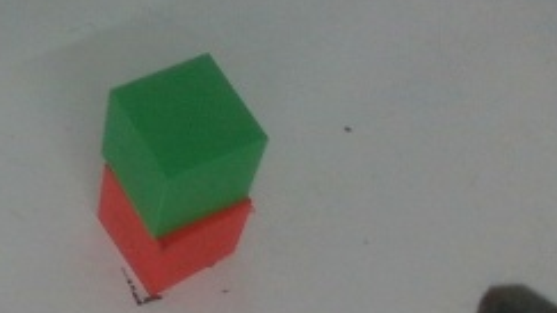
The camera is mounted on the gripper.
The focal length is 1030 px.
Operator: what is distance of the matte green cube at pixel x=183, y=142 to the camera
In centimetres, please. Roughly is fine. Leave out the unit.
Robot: 42
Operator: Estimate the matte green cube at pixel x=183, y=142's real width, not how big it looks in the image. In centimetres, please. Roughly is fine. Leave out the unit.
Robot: 6
